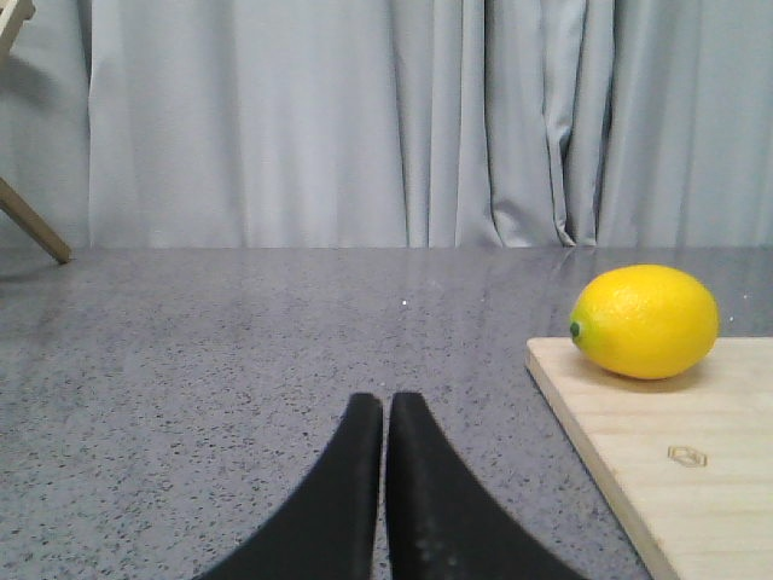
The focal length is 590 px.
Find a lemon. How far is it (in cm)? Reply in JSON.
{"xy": [645, 319], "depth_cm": 31.9}
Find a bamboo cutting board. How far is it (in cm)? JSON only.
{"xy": [674, 450], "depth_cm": 28.0}
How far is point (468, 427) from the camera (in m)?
0.331
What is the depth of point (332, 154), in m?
0.693
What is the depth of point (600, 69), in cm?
66.3
